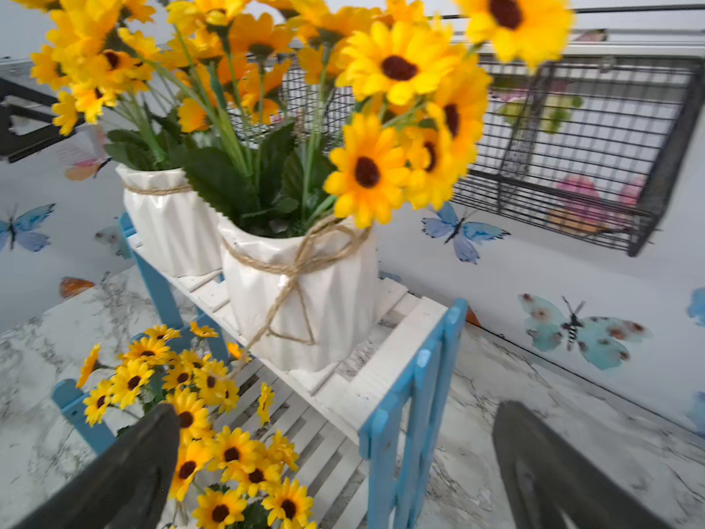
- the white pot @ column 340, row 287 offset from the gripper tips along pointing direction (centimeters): 7.1
